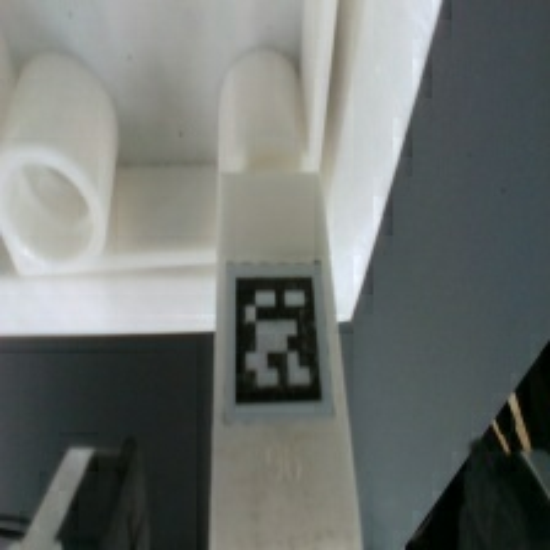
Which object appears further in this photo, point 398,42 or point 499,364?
point 499,364

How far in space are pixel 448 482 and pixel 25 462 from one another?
331mm

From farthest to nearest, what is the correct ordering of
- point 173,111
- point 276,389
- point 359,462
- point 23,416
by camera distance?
point 359,462 → point 23,416 → point 173,111 → point 276,389

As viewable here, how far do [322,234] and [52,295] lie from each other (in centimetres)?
9.8

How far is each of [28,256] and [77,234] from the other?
1.5 cm

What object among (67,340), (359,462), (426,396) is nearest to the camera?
(67,340)

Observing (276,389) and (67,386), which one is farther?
(67,386)

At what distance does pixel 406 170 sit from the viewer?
0.547 ft

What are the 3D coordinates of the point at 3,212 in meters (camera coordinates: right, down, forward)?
(-0.084, -0.010, 0.119)

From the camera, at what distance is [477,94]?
152 millimetres

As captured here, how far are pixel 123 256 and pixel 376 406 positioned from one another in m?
0.19

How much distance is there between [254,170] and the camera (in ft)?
0.39

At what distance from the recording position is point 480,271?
0.20 metres

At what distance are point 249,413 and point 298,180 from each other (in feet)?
0.14

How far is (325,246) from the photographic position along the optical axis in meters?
0.11

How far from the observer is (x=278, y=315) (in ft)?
0.32

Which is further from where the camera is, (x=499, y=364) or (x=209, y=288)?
(x=499, y=364)

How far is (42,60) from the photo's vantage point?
0.402ft

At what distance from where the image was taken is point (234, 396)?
90mm

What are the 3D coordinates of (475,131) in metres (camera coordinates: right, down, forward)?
(0.081, -0.032, 0.160)

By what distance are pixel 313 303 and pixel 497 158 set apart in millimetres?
114

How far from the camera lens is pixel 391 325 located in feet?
0.72

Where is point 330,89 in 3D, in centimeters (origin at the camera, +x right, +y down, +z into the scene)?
(1.6, -3.1, 11.7)
